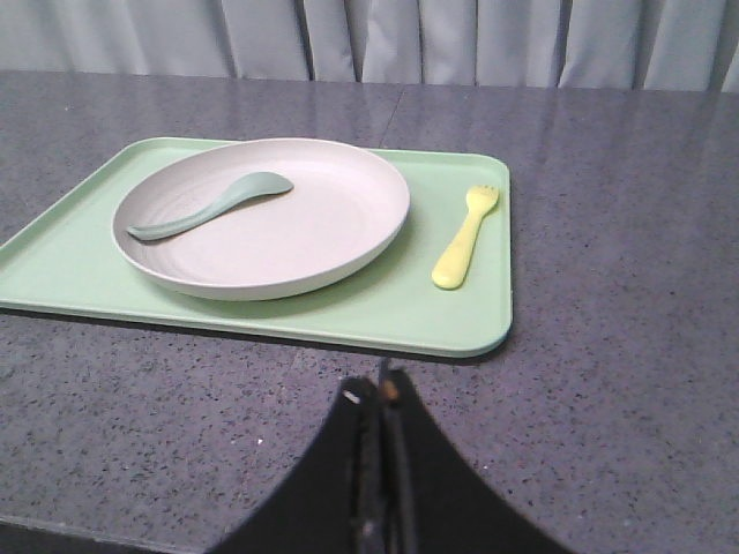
The spot at column 661, row 373 — depth? -> 0.327m
At what distance from the camera does the spot at column 397, row 106 appear? -> 0.684m
how much further back is the spot at column 209, row 85 compared to the spot at column 201, row 489 -> 0.486m
Looking at this photo, is the spot at column 628, row 118 or the spot at column 639, row 233 farther from where the picture was taken? -> the spot at column 628, row 118
